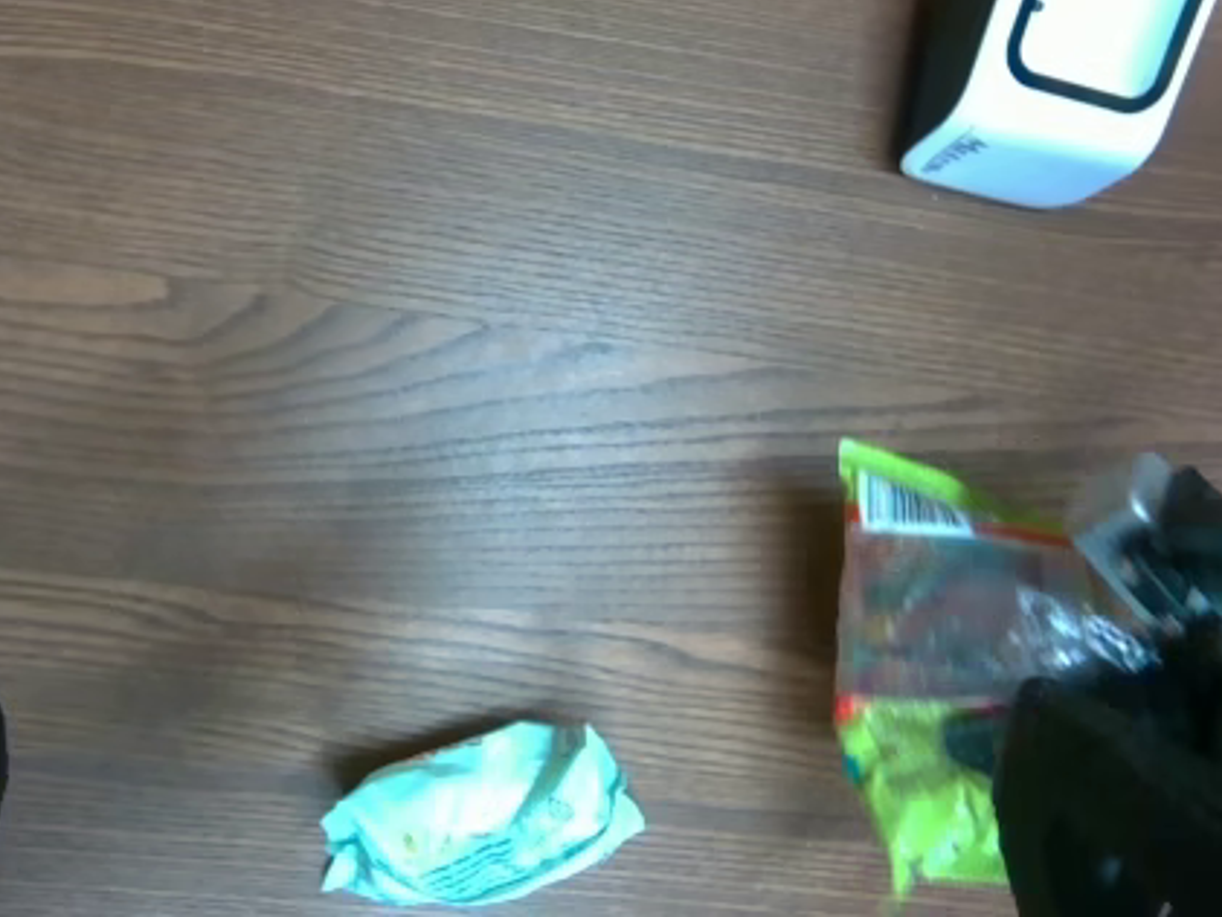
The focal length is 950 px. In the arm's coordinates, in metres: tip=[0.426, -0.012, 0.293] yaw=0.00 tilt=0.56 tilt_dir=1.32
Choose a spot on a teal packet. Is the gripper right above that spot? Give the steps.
Teal packet: pixel (477, 819)
Going straight down, the gripper lands at: (367, 538)
Offset right in the picture ≈ 0.041 m
Offset up in the picture ≈ -0.101 m
Picture right, in the arm's axes = (cos(yaw), sin(yaw)) = (cos(0.00), sin(0.00)) = (1.000, 0.000)
Picture up, in the arm's axes = (-sin(yaw), cos(yaw)) = (0.000, 1.000)
Move = offset right · picture right + offset up · picture up = 0.041 · (1.000, 0.000) + (-0.101) · (0.000, 1.000) = (0.041, -0.101) m
Target = tip + move = (0.426, -0.012) + (0.041, -0.101) = (0.467, -0.113) m
Distance to move = √(0.041² + (-0.101)²) = 0.109 m
Lined up (within 0.02 m)? 0.109 ≥ 0.02, so no
